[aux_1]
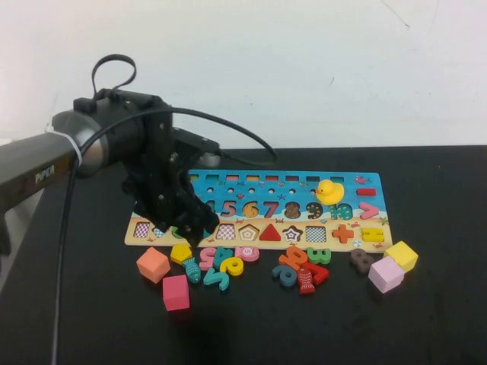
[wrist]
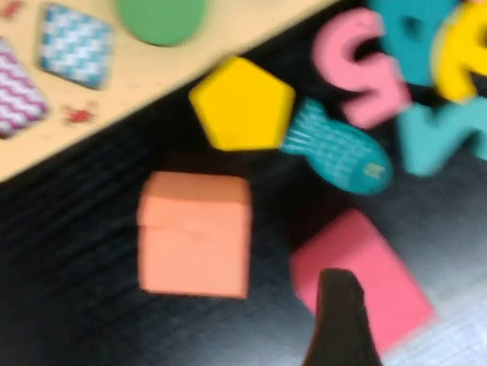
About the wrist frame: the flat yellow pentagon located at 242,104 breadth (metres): 0.039
